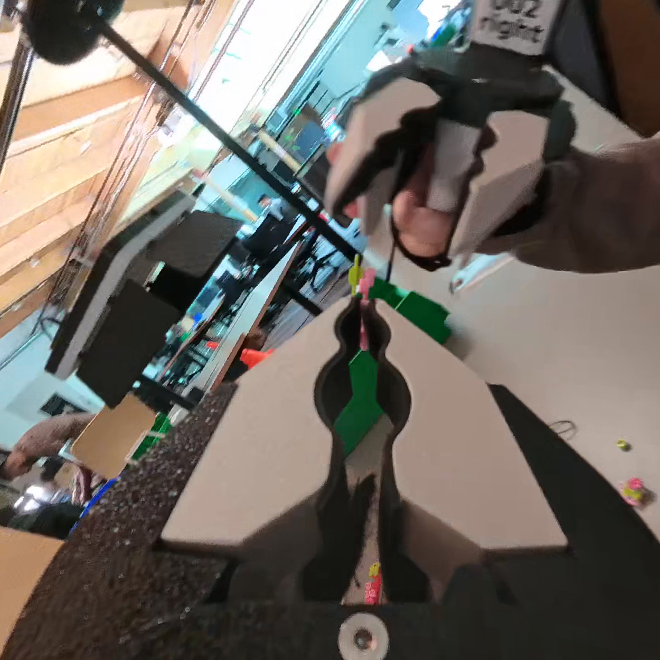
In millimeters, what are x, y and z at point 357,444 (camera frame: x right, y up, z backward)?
(46, -181, -658)

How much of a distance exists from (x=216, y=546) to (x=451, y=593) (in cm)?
3.4

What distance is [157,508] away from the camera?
7.0cm

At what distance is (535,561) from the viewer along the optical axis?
0.194 ft

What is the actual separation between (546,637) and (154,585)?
51 mm

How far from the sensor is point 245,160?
5.181ft

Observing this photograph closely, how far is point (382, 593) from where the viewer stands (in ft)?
1.406

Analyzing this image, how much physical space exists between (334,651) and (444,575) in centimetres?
2.7

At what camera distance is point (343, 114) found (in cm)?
482.1

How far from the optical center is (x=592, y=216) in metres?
0.289

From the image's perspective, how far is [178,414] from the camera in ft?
7.647

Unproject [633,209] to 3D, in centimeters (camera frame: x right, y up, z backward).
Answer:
(21.4, 8.4, -28.6)

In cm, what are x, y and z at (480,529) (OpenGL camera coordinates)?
(2.4, -3.1, -6.3)

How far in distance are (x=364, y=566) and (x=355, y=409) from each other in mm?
220

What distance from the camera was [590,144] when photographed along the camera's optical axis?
0.742 meters

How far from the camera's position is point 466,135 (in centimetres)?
21.7
